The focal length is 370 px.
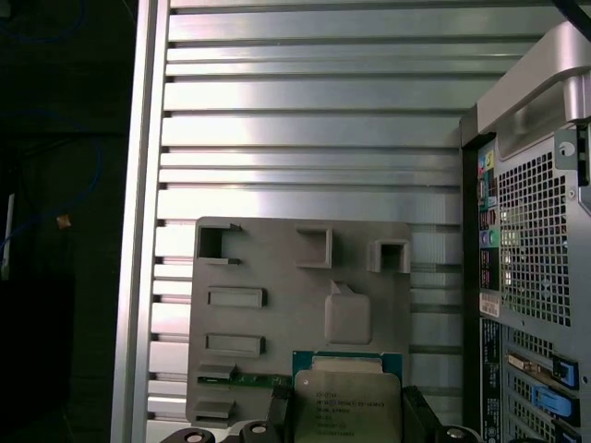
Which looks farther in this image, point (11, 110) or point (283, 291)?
point (11, 110)

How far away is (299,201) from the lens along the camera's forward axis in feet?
1.233

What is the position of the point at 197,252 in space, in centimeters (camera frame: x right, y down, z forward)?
(-9.1, 2.4, 33.5)

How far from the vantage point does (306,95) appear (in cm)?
38.4

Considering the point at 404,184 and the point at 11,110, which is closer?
the point at 404,184

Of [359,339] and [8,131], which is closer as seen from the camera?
[359,339]

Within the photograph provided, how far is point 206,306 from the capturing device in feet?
1.206

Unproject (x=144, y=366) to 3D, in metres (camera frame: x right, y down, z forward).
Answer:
(-0.157, 0.146, 0.376)

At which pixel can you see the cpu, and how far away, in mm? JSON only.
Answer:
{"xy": [349, 408], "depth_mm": 129}

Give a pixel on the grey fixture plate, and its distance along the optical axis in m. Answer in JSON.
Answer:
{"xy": [277, 268], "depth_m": 0.366}

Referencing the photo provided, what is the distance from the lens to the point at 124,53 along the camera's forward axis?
1265 millimetres

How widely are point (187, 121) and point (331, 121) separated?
0.154 meters

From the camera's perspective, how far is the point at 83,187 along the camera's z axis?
4.062 ft

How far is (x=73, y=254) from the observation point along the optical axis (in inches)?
48.18

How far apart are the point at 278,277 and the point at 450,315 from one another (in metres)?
0.173

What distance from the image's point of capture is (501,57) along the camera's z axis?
36.9 centimetres

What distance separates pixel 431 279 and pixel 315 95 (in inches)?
8.76

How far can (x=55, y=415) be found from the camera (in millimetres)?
1183

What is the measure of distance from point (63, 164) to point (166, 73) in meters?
1.079
